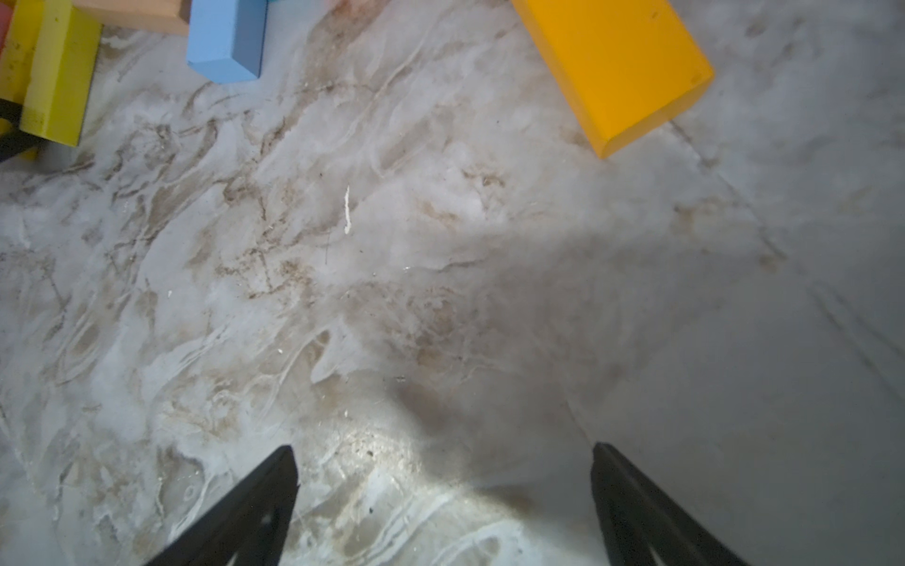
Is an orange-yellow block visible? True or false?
true
